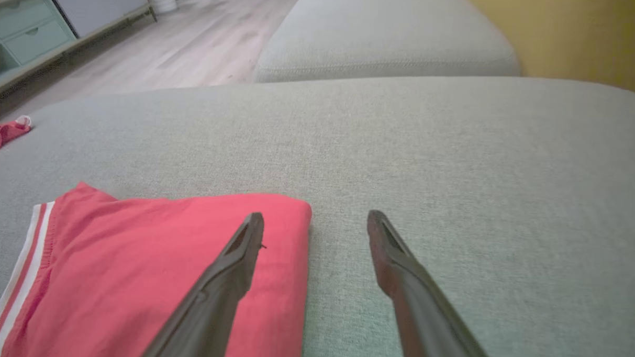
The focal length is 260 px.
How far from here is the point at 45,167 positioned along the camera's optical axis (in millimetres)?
294

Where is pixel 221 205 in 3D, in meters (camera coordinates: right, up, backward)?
(-0.073, -0.021, -0.192)

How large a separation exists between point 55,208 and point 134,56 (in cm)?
219.2

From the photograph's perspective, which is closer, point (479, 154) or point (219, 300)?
point (219, 300)

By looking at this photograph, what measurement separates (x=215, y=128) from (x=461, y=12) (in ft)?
2.089

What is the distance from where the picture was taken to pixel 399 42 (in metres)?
0.523

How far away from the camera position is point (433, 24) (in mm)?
560

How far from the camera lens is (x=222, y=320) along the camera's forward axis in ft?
0.214

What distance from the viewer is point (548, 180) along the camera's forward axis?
21.1cm

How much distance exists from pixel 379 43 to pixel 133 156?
1.561 ft

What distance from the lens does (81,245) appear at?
16.4cm

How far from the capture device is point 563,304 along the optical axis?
146 mm

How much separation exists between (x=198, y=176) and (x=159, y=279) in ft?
0.394

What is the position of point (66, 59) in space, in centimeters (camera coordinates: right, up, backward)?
(-207.4, 99.2, -205.9)

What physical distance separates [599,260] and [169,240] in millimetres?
287

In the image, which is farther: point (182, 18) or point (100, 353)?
point (182, 18)

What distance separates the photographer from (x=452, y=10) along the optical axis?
62.6 centimetres

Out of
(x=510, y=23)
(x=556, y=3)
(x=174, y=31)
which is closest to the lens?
(x=556, y=3)

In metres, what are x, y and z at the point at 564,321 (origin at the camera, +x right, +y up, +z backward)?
(0.145, -0.083, -0.140)

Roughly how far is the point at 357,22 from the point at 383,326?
0.624 m

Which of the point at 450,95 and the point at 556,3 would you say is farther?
the point at 556,3

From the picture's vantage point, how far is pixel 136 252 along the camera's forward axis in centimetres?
15.7

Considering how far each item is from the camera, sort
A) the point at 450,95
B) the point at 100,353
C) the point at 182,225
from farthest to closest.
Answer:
the point at 450,95, the point at 182,225, the point at 100,353
